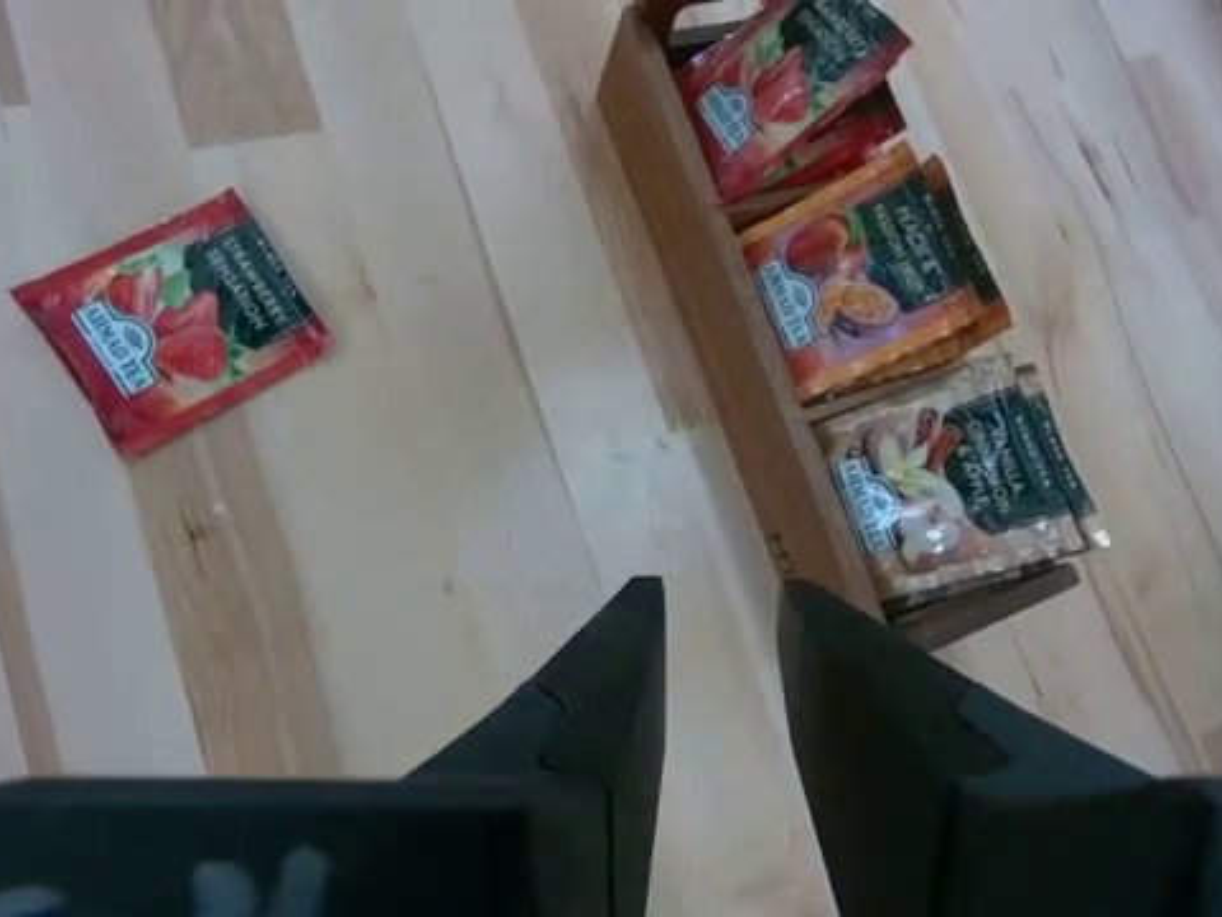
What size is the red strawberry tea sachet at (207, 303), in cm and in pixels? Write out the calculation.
Physical size ≈ 7.3 cm
Edges: (72, 375), (282, 265)
Apparent size = √((282 − 72)² + (375 − 265)²) = 237 px
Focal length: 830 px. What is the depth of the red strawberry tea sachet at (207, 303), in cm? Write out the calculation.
Distance = focal length × physical size ÷ apparent size = 830 × 7.3 ÷ 237 = 25.6 cm
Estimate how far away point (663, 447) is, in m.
0.309
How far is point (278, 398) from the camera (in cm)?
27.7
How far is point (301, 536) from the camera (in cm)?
26.9
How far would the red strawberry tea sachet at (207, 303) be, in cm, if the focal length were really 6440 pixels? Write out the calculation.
Distance = focal length × physical size ÷ apparent size = 6440 × 7.3 ÷ 237 = 198.4 cm
